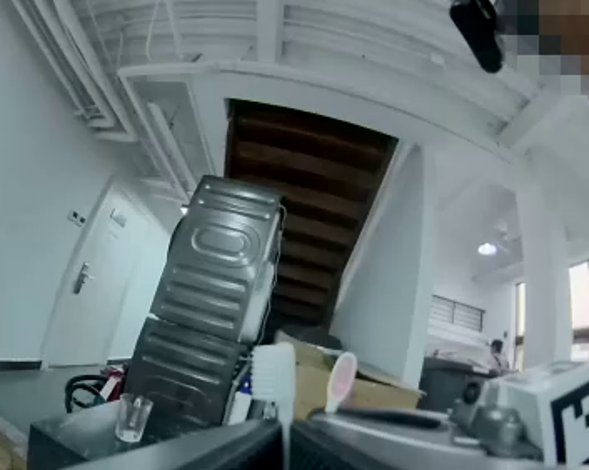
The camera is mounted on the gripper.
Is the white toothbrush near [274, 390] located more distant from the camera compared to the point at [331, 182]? no
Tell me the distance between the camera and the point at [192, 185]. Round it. 2.7m
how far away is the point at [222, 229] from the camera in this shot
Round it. 1.3m
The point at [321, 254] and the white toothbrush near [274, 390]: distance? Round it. 2.3m
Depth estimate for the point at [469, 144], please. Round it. 1.5m
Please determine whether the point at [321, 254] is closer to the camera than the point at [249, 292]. no
